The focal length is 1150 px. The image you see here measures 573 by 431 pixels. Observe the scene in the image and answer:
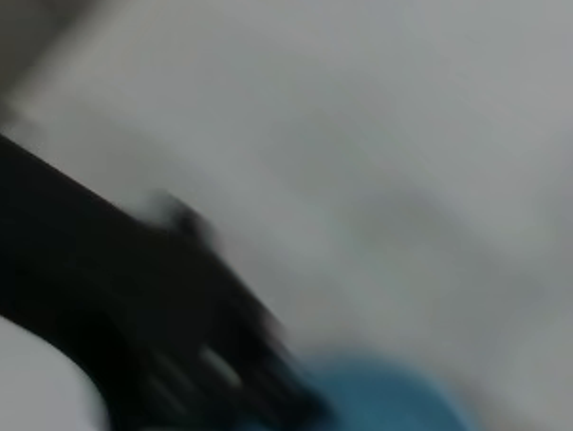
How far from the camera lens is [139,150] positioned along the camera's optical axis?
2.036 ft

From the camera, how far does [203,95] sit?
2.032 ft

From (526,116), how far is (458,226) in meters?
0.06

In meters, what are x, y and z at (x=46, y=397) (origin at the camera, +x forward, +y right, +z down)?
(0.540, -0.112, 0.086)

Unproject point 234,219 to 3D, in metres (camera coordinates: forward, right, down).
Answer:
(0.546, -0.025, 0.002)

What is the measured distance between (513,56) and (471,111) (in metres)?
0.03

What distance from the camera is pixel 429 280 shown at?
1.504 feet

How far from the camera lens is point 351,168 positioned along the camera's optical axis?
1.717 ft

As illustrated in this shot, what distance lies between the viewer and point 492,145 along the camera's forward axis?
1.590 feet

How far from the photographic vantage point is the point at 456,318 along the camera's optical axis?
0.44m

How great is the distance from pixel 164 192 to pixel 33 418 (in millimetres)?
130

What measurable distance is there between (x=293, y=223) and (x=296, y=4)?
0.505ft

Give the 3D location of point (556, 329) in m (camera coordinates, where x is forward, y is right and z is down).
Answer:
(0.413, 0.098, 0.041)

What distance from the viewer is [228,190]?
0.56 meters

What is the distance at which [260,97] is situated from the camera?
0.59m

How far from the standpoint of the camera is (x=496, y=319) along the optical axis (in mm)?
429
